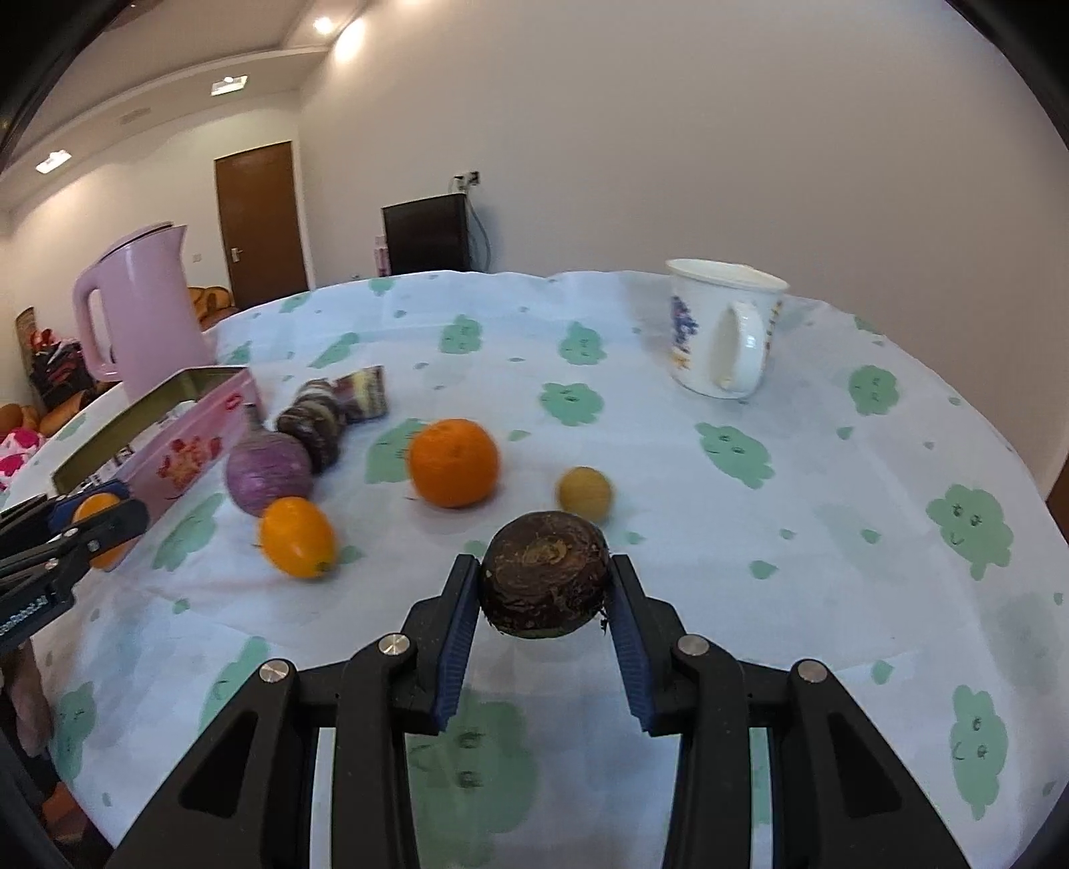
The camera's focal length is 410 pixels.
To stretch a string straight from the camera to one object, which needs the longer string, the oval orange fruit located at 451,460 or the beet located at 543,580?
the oval orange fruit
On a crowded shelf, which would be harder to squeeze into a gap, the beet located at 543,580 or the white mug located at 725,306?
the white mug
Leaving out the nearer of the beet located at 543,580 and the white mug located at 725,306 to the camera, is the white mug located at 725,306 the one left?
yes
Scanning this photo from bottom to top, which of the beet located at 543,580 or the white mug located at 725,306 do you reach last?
the white mug
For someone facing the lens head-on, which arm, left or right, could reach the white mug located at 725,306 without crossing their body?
left
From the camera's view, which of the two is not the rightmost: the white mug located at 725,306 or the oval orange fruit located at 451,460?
the oval orange fruit
